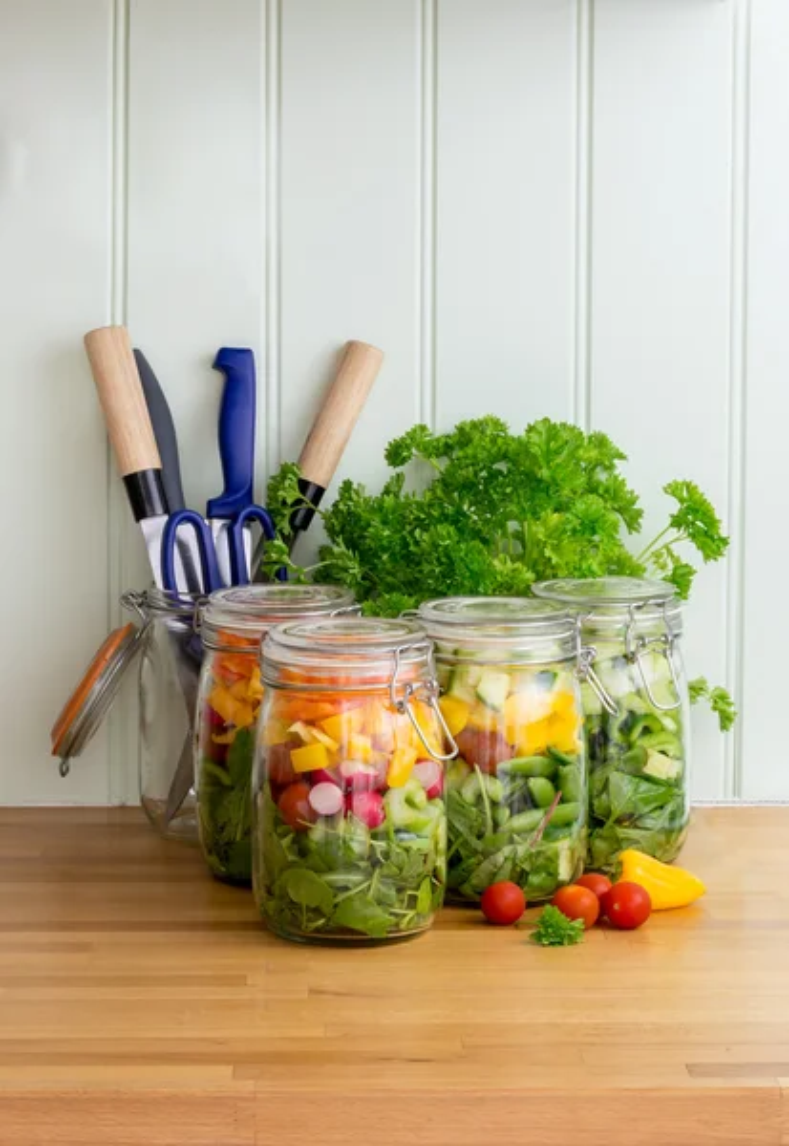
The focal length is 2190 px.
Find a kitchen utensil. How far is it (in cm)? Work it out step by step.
Pixel: (132, 440)
Edge pixels: (102, 327), (180, 591)
Size in pixels = √((180 − 102)² + (591 − 327)²) = 275 px
Actual size ≈ 17.8 cm
Distance from the camera = focal length × actual size ÷ size in pixels = 2190 × 17.8 ÷ 275 = 141.8 cm
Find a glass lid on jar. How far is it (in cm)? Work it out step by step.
Pixel: (344, 652)
Edge pixels: (262, 656), (430, 648)
Size in pixels = √((430 − 262)² + (656 − 648)²) = 168 px
Actual size ≈ 9.3 cm
Distance from the camera = focal length × actual size ÷ size in pixels = 2190 × 9.3 ÷ 168 = 121.2 cm
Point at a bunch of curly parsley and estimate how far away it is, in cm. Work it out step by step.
Pixel: (499, 520)
Edge pixels: (270, 509), (721, 528)
Size in pixels = √((721 − 270)² + (528 − 509)²) = 451 px
Actual size ≈ 29.0 cm
Distance from the camera = focal length × actual size ÷ size in pixels = 2190 × 29.0 ÷ 451 = 140.8 cm
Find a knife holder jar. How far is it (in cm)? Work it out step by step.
Pixel: (169, 709)
Edge pixels: (167, 593), (170, 837)
Size in pixels = √((170 − 167)² + (837 − 593)²) = 244 px
Actual size ≈ 15.7 cm
Distance from the camera = focal length × actual size ÷ size in pixels = 2190 × 15.7 ÷ 244 = 140.9 cm
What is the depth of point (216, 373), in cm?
145.9
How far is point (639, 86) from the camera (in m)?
1.461
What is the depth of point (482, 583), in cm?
137.0
